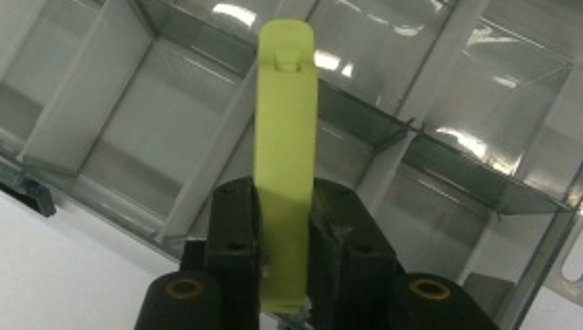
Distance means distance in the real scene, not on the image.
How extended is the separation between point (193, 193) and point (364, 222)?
0.225 feet

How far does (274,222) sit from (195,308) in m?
0.026

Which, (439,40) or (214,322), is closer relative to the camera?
(214,322)

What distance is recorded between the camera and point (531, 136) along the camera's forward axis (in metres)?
0.177

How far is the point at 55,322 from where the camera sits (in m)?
0.159

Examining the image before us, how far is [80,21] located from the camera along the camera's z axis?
17.1cm

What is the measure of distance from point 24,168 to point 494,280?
0.148 meters

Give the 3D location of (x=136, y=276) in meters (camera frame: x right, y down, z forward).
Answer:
(-0.058, 0.042, 0.162)

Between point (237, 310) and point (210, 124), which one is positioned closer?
point (237, 310)

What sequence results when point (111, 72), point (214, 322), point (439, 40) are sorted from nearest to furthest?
point (214, 322) → point (111, 72) → point (439, 40)

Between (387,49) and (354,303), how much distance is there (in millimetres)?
126

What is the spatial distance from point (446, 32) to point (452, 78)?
0.72 inches

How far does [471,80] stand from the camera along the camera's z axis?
0.585 ft

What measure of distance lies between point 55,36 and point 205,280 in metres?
0.146

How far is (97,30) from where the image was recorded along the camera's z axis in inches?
5.19

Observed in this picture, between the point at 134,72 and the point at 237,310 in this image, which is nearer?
the point at 237,310

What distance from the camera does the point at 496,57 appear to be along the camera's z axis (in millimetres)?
179

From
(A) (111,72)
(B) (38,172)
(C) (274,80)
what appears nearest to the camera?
(C) (274,80)

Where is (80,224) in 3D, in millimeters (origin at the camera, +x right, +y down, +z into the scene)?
(-80, 23, 163)

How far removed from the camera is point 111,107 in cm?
16.7

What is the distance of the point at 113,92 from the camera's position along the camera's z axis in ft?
0.533

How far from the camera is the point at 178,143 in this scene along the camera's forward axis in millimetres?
170

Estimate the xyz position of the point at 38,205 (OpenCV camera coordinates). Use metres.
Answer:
(-0.087, 0.014, 0.146)
